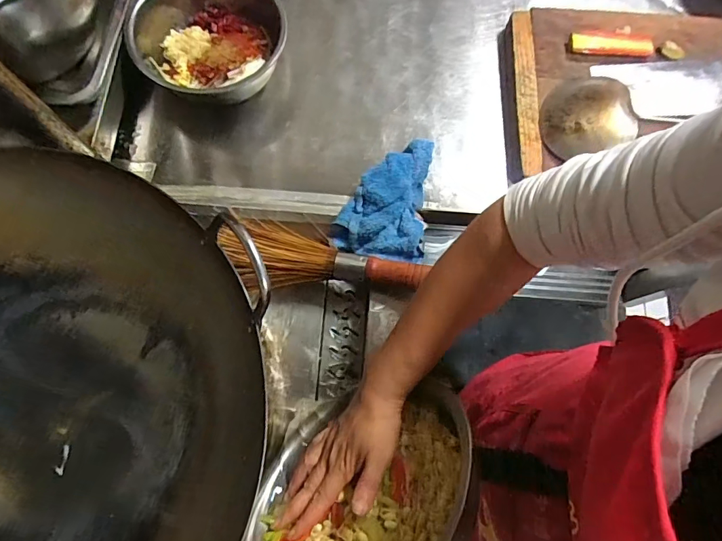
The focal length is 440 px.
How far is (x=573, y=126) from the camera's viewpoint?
0.588 metres

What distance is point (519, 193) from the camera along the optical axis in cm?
36.1

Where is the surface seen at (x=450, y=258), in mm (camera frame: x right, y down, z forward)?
(80, -11, 396)

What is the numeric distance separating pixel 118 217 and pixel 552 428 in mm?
486

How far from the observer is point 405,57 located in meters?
0.687

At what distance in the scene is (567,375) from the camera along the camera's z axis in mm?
433

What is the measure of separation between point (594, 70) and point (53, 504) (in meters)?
0.871

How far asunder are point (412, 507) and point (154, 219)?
1.275 ft

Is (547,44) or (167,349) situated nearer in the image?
(167,349)

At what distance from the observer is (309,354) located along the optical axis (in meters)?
0.589

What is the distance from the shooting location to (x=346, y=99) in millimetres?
662

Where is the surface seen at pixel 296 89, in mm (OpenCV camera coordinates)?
(-96, -271, 665)

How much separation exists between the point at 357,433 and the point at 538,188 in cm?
27.8

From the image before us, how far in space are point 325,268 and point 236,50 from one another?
1.100 feet

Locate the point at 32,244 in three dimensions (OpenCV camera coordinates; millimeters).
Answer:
(-363, -29, 495)

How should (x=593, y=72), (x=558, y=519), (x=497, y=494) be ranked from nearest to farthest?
1. (x=558, y=519)
2. (x=497, y=494)
3. (x=593, y=72)

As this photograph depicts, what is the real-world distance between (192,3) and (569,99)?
574 mm

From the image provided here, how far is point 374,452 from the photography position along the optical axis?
41.4 cm

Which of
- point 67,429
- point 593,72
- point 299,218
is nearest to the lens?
point 67,429

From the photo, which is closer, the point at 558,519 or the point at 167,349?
the point at 558,519

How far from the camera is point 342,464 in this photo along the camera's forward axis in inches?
16.80

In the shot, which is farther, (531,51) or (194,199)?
(531,51)

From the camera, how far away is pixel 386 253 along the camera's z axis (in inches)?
22.61
